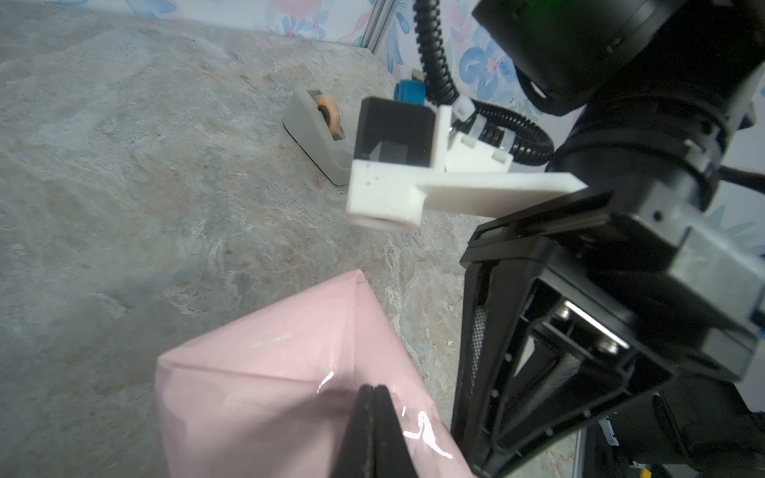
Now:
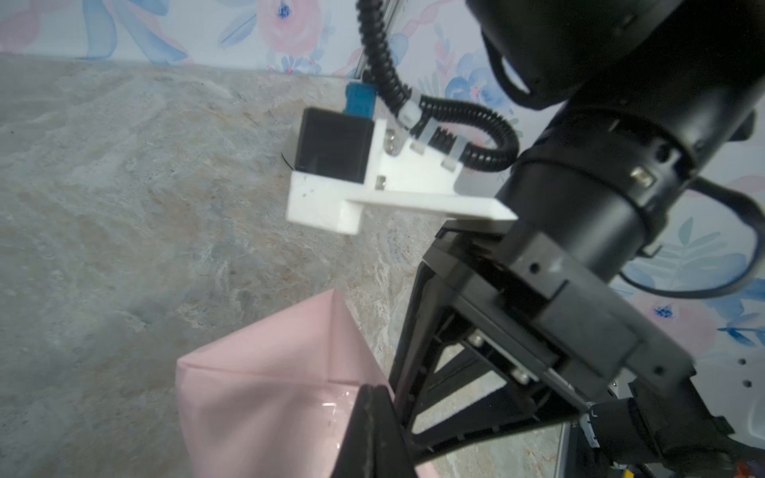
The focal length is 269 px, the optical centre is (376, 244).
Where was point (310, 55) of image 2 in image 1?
[313, 17]
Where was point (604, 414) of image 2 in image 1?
[626, 411]
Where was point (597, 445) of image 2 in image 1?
[616, 443]
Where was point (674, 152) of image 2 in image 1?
moved
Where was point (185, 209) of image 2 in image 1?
[173, 179]
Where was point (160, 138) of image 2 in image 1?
[144, 98]
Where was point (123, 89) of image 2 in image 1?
[101, 40]
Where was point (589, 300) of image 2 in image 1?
moved
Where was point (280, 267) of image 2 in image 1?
[282, 247]
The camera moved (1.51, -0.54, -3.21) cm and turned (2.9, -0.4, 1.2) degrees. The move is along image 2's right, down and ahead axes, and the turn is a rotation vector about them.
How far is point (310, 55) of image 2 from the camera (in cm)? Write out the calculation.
In image 1: (313, 17)
Lens distortion: small, but non-square pixels can throw off triangulation
Depth ≈ 59.4 cm
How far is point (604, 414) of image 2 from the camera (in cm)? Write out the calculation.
In image 1: (626, 411)
Lens distortion: small, but non-square pixels can throw off triangulation
Depth ≈ 33.9 cm
